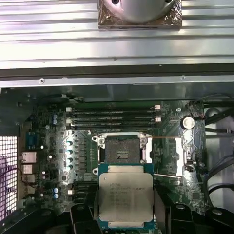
Which has the larger depth value, point (124,77) or the cpu cover seen at (180,157)?
[A] the cpu cover seen at (180,157)
[B] point (124,77)
[A] the cpu cover seen at (180,157)
Give the depth of point (78,9) relative to the camera.
[A] 380 mm
[B] 263 mm
[A] 380 mm
Point (4,115) — depth?
[A] 230 mm
[B] 423 mm
[A] 230 mm
Which object lies further away from the lens, point (110,70) or point (154,44)?
[A] point (154,44)
[B] point (110,70)
[A] point (154,44)
Is it more than 600 mm from the camera to point (161,144)?
[A] No
[B] Yes
[A] No
Along the viewing direction, how far away is point (10,52)?
[A] 1347 mm
[B] 872 mm
[C] 565 mm
[D] 366 mm
[D] 366 mm
